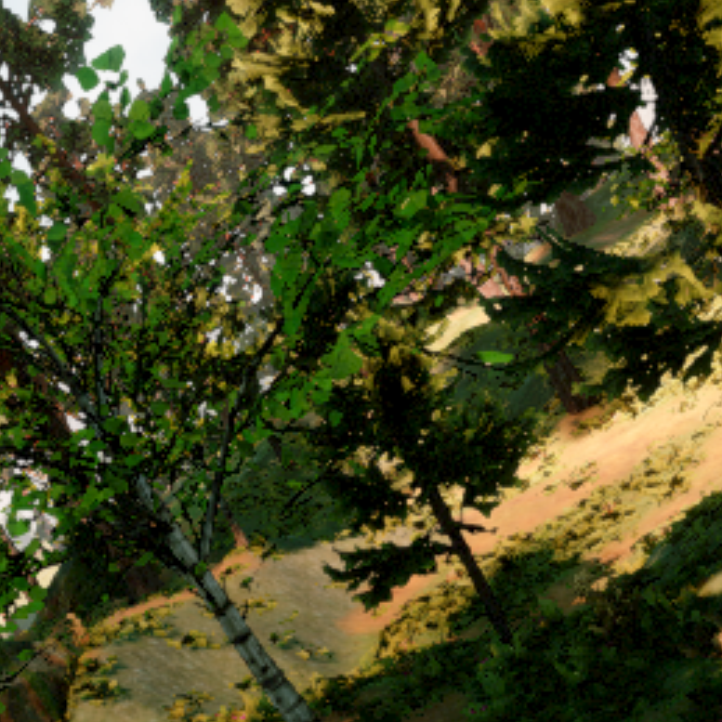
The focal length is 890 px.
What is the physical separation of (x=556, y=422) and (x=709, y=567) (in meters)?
17.6

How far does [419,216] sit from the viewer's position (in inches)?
247

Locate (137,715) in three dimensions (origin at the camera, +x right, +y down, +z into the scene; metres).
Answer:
(-3.62, 5.77, 13.41)

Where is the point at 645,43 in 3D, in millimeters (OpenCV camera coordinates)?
(1744, -1896, 6529)

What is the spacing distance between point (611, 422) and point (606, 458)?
2.27m

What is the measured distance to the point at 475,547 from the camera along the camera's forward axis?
20.4 metres

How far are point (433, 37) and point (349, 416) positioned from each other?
14189 mm

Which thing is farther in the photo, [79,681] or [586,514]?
[586,514]

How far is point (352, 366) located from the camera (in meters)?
3.71

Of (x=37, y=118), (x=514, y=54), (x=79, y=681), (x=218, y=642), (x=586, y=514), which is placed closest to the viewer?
(x=514, y=54)

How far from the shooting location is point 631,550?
15063 millimetres

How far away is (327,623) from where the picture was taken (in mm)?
18682

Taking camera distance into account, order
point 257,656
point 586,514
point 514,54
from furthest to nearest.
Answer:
point 586,514
point 257,656
point 514,54

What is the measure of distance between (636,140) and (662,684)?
3091 cm

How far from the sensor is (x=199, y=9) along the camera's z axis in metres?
46.6

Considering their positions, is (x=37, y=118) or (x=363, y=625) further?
(x=37, y=118)

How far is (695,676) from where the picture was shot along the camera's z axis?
709 centimetres

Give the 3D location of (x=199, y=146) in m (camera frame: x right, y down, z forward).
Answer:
(-13.81, -16.82, 78.24)

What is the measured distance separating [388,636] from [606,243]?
92.6 feet

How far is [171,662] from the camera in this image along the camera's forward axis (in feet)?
51.8

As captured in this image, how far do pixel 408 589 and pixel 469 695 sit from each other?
366 inches

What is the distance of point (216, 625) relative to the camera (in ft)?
57.3
